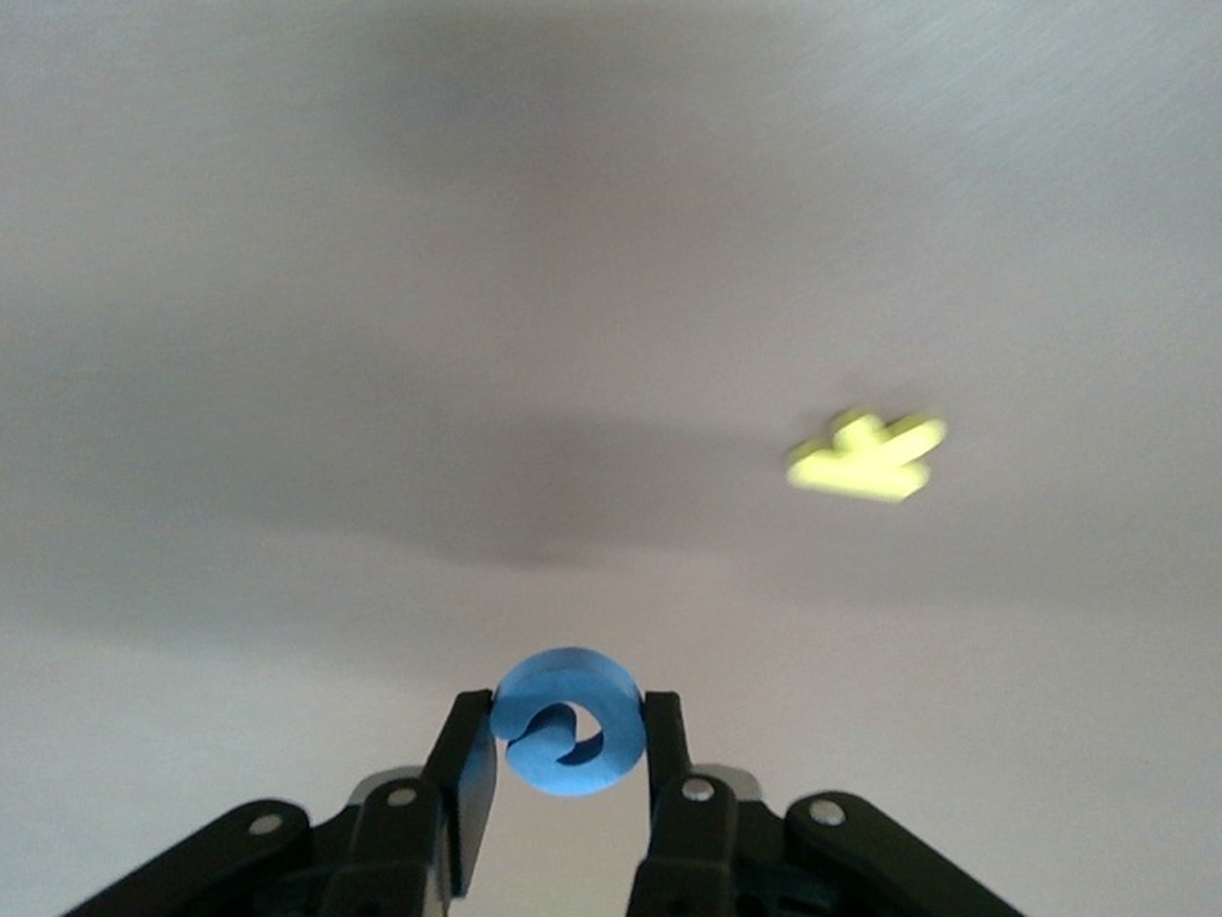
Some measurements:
- the blue letter at (566, 721) width estimate: 2.9 centimetres
- the blue letter at (566, 721) depth (from camera): 14.5 centimetres
